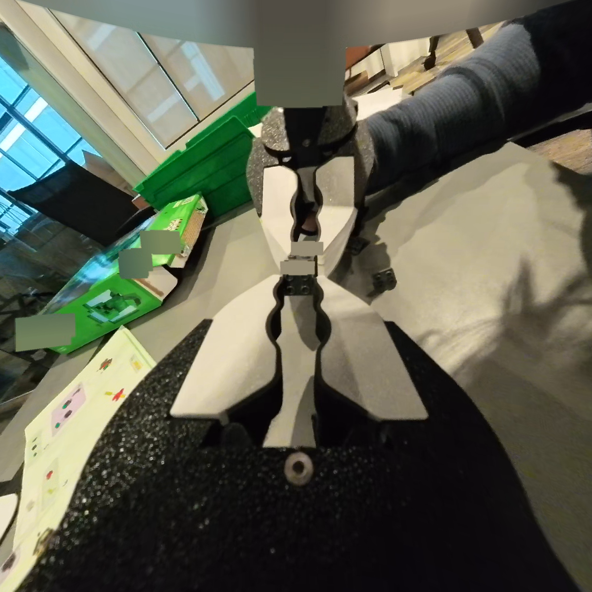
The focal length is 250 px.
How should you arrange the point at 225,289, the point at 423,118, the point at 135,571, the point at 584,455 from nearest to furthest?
the point at 135,571
the point at 584,455
the point at 423,118
the point at 225,289

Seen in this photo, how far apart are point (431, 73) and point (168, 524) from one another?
11.185 feet

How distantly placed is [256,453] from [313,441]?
0.117 m

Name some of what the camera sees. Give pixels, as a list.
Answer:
- green lego box (128, 272)

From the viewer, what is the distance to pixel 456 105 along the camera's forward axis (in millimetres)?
225

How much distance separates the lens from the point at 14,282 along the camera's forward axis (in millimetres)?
2935

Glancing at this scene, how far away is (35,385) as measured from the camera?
93.31 inches

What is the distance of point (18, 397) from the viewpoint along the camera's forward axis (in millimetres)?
2379

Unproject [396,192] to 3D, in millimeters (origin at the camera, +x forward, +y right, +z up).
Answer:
(275, 111, 115)

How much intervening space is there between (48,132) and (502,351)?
5387 millimetres

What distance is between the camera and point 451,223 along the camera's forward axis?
0.680 ft

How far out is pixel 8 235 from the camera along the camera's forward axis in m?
3.271

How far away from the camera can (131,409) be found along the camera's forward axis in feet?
0.210

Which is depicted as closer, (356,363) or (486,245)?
(356,363)

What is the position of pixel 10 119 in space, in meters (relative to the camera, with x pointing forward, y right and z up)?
(3.319, -3.809, 2.354)

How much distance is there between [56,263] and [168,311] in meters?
3.898

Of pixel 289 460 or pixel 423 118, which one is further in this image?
pixel 423 118

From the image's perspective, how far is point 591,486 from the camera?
9.3 centimetres
